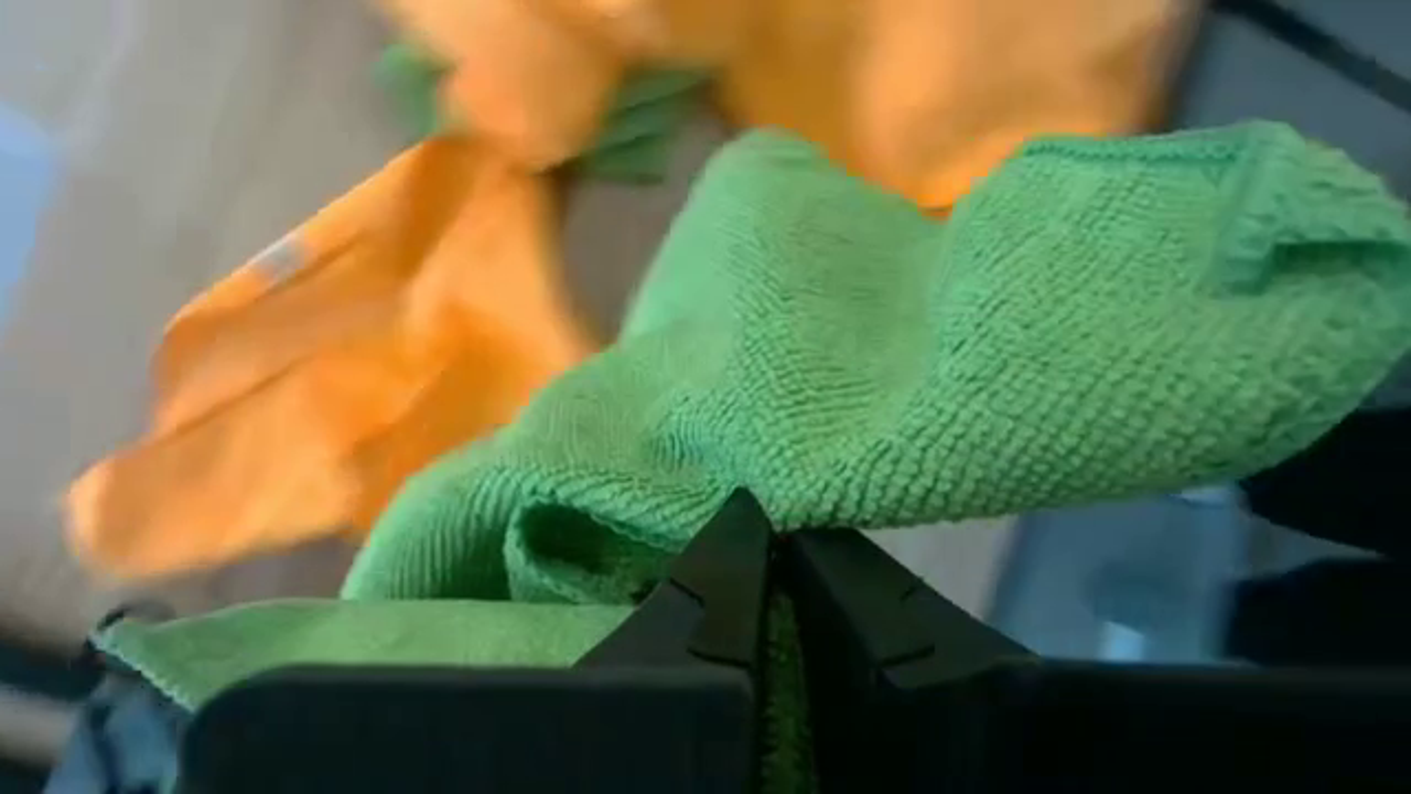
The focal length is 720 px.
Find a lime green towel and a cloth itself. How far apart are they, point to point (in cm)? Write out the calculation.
Lime green towel: at (1090, 342), depth ≈ 9.4 cm
Cloth itself: at (375, 342), depth ≈ 36.2 cm
Gap across the image ≈ 22.2 cm
Depth gap = 36.2 - 9.4 = 26.8 cm
Total distance = √(gap across the image² + depth gap²) = √(22.2² + 26.8²) = 34.8 cm
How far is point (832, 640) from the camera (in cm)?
7.2
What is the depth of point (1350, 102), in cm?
47.5
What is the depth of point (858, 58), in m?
0.388
